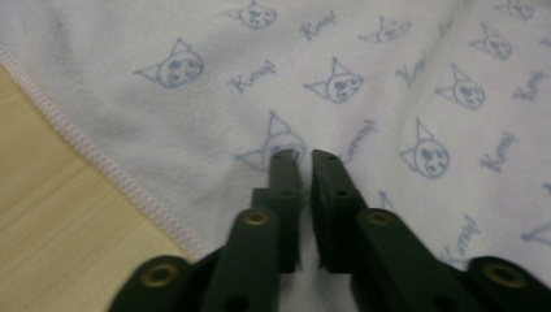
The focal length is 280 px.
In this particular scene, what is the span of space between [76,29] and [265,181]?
10.8 centimetres

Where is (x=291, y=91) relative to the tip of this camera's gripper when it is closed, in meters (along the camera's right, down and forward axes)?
(-0.001, -0.040, 0.031)

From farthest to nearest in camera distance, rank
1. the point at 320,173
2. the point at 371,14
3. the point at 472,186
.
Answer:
the point at 371,14
the point at 472,186
the point at 320,173

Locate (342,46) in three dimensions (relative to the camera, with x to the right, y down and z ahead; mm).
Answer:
(42, -69, 175)

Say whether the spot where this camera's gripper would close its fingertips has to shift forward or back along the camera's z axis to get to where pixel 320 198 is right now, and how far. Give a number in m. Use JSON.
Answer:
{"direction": "back", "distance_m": 0.031}

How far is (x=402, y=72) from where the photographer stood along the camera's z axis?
17.4cm

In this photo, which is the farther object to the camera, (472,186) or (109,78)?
(472,186)

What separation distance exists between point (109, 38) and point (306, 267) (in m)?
0.129

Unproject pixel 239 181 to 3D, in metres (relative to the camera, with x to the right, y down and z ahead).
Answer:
(-0.013, 0.009, 0.100)

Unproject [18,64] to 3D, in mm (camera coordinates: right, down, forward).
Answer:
(-103, -37, 112)

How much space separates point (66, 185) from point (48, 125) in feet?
0.091

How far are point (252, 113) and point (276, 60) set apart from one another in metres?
0.048

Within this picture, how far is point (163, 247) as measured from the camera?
0.090m

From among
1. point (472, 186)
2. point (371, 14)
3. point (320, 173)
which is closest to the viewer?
point (320, 173)

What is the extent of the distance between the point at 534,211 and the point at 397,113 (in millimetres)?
77

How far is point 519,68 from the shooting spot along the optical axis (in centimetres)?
19.5

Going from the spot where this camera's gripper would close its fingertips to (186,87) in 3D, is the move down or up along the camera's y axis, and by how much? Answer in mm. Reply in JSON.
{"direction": "up", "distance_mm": 37}

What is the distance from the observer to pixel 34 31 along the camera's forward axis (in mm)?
114

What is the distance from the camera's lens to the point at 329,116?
14.0 cm

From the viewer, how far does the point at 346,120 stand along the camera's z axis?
0.141 m

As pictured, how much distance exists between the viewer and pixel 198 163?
3.91 inches

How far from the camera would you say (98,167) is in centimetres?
10.4

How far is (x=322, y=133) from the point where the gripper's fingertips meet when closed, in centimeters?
2.8

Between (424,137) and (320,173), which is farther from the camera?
(424,137)

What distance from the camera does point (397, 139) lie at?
0.144 metres

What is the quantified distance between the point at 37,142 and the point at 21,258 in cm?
4.4

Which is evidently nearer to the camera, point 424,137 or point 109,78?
point 109,78
